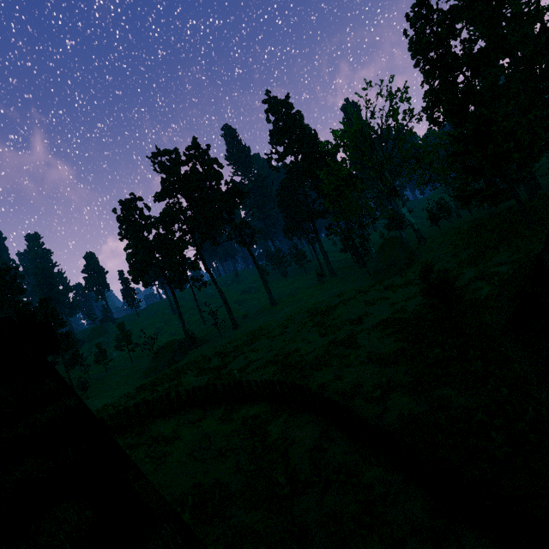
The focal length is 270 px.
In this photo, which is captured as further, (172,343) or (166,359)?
(172,343)

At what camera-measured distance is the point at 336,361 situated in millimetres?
16000

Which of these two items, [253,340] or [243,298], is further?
[243,298]

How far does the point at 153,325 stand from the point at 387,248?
2594 inches

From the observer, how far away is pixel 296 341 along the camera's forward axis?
971 inches

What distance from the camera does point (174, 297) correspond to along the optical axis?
5156cm

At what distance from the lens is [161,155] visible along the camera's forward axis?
4956 cm

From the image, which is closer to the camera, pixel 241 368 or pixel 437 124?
pixel 241 368

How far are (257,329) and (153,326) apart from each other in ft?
168

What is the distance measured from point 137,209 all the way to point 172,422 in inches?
1740

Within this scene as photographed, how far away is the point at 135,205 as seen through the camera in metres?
50.8

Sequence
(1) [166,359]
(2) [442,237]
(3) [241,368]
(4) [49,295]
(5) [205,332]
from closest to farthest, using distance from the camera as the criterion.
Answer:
(3) [241,368], (2) [442,237], (1) [166,359], (5) [205,332], (4) [49,295]

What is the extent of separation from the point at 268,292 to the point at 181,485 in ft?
144

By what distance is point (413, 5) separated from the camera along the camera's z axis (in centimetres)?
2812

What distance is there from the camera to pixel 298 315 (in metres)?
36.0

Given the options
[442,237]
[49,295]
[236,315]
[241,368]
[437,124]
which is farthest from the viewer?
[49,295]

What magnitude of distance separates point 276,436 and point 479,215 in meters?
37.7

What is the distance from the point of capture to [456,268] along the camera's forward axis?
25.7 metres

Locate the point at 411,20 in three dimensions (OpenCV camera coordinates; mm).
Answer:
(14509, -26972, 29109)

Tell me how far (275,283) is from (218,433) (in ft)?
214

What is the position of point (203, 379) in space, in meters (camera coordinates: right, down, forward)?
(-5.15, 7.65, 19.98)

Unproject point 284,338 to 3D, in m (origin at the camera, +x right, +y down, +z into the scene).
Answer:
(0.99, 6.43, 27.62)

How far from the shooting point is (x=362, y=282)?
42.5 meters
